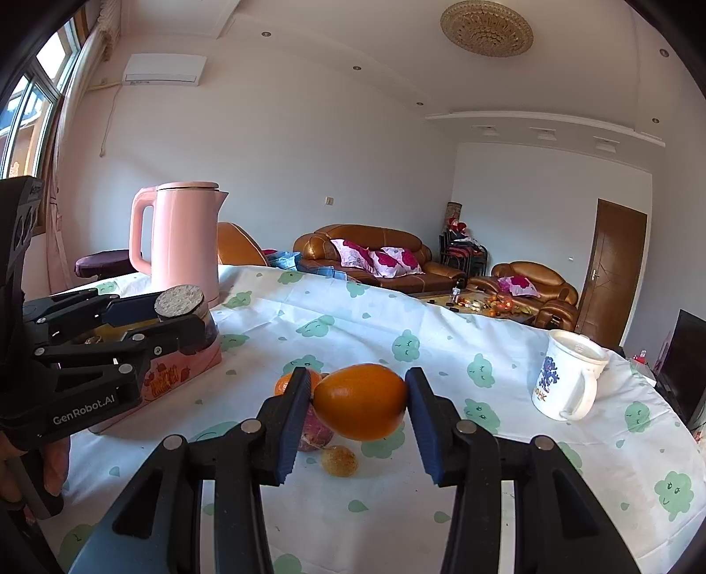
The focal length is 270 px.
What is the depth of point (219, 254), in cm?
125.4
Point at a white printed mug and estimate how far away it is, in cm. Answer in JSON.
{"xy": [567, 381], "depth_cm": 24.0}
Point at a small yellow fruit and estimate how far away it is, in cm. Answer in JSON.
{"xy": [339, 461], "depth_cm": 17.4}
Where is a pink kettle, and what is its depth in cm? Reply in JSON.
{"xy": [185, 243], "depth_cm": 38.0}
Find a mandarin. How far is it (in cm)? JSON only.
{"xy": [361, 401], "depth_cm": 9.8}
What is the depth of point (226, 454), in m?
0.06
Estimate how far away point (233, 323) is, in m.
0.40
